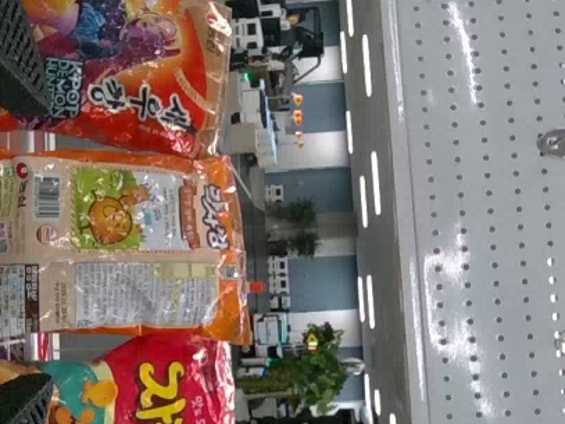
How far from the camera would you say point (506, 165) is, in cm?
Approximately 49.3 centimeters
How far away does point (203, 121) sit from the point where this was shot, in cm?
Approximately 51.3 centimeters
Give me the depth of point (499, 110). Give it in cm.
Approximately 49.8 centimeters
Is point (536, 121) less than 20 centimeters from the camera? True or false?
False
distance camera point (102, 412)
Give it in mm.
Approximately 389 millimeters
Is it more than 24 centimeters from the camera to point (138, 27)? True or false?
True
